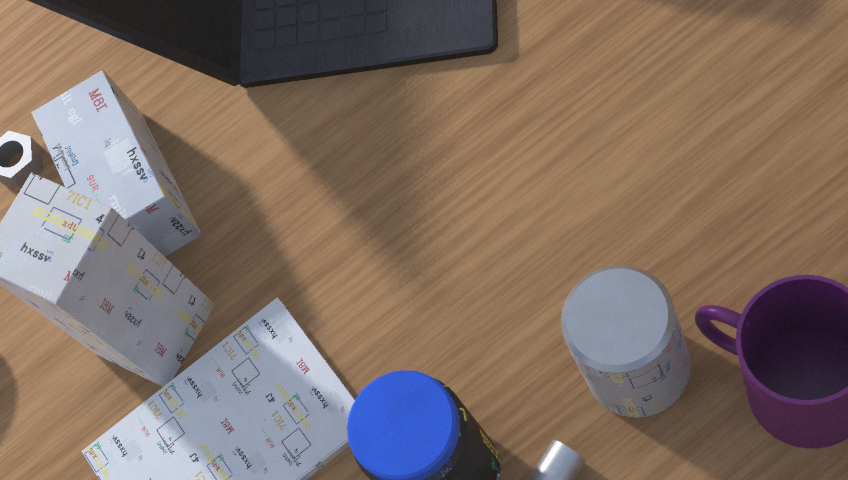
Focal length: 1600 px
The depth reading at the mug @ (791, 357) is 110.0 cm.
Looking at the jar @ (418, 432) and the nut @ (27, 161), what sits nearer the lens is the jar.
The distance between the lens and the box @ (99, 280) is 108.2 cm.
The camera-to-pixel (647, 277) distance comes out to 103.5 cm.
